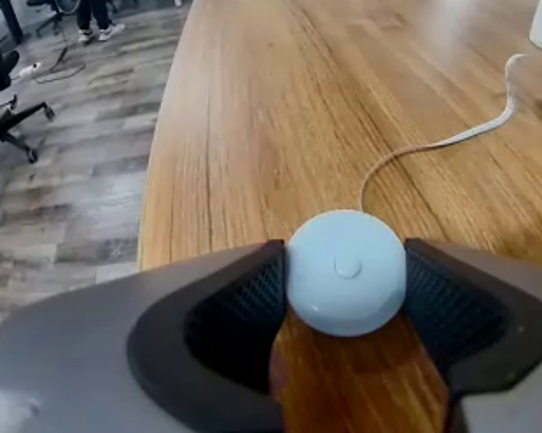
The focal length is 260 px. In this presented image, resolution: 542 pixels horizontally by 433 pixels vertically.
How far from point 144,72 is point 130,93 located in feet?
0.752

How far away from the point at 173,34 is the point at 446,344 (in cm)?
242.3

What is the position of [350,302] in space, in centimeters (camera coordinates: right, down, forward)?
(2.7, 3.2, 9.6)

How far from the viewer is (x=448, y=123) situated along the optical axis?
0.472 ft

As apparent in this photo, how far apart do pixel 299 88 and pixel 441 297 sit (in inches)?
6.29

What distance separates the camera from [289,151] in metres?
0.150

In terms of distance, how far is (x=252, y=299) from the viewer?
9.0 cm

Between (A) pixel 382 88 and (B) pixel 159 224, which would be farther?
(A) pixel 382 88

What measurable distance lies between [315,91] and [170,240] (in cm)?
13.2

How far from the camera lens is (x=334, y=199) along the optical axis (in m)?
0.133

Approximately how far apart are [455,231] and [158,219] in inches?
5.84

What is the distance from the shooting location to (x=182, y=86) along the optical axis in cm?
19.1

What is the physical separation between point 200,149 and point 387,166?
0.111 m

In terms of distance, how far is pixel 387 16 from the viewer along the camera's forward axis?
0.740ft

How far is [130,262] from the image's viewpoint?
0.962 metres

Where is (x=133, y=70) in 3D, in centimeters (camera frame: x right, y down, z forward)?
(-97.9, -88.5, 157.4)

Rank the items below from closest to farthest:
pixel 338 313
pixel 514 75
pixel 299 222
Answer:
pixel 338 313 < pixel 299 222 < pixel 514 75

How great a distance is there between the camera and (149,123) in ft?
4.242

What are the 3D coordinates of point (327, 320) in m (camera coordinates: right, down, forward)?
(0.019, 0.039, 0.100)

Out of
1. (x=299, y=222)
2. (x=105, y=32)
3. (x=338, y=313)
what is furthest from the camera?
(x=105, y=32)

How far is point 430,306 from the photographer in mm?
84

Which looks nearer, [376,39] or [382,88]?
[382,88]

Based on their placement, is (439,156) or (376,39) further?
(376,39)
